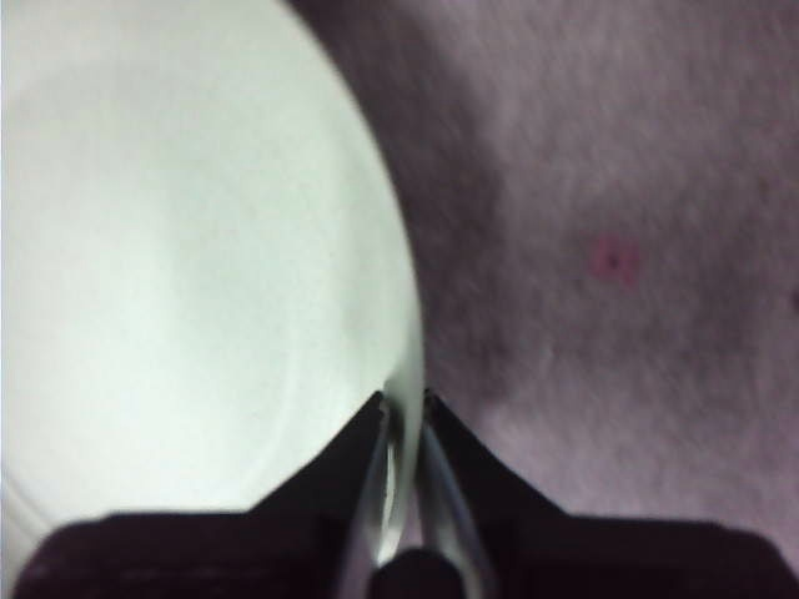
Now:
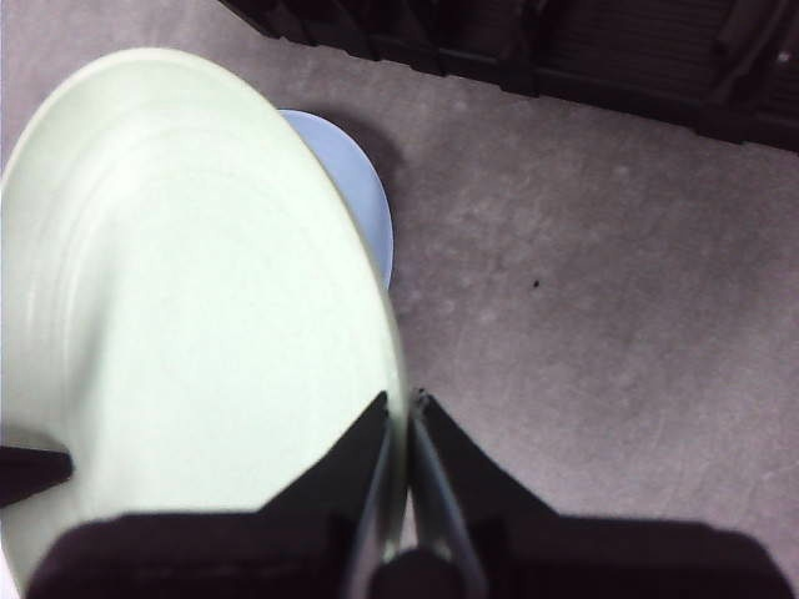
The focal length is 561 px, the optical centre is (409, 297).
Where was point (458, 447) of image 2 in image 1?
on the gripper
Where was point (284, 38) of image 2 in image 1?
out of view
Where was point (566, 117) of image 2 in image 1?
out of view
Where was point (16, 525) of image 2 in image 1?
out of view
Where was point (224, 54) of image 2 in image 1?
out of view
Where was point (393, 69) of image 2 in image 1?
out of view
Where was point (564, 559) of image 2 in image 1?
on the gripper
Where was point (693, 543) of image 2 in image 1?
on the gripper
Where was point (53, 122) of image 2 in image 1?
out of view
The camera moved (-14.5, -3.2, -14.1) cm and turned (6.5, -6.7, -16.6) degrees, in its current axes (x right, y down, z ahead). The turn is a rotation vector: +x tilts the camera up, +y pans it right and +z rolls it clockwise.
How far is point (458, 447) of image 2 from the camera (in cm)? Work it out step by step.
Same point in image 1: it moves with the camera, so can't triangulate
Depth ≈ 10.2 cm
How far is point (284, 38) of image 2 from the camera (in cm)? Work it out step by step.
Same point in image 1: out of view, so can't triangulate
Depth ≈ 41.7 cm
